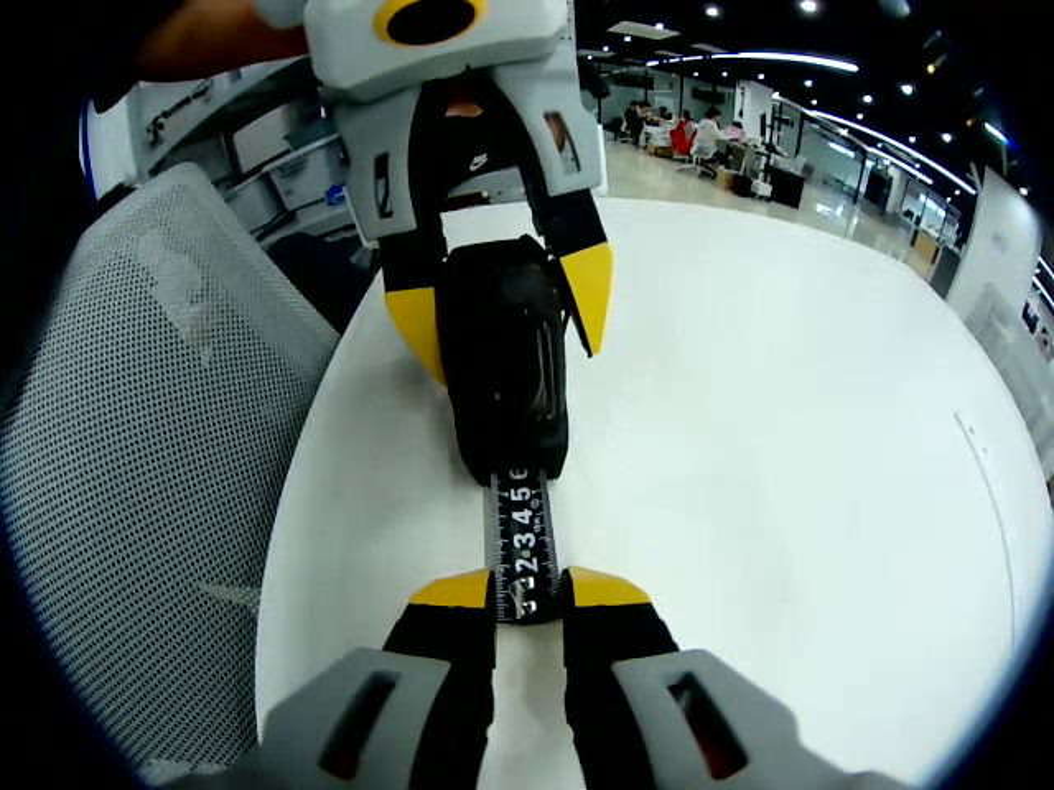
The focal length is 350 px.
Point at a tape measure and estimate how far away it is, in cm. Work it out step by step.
Position in the image: (521, 517)
Edges: (493, 549), (554, 544)
Span in pixels = sqrt((554 - 493)^2 + (549 - 544)^2) = 61 px
True span: about 2.2 cm
Distance = focal length * true span / span in pixels = 350 * 2.2 / 61 = 12.6 cm
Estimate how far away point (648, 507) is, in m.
0.141
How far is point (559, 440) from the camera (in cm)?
13.3
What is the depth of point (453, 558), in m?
0.131
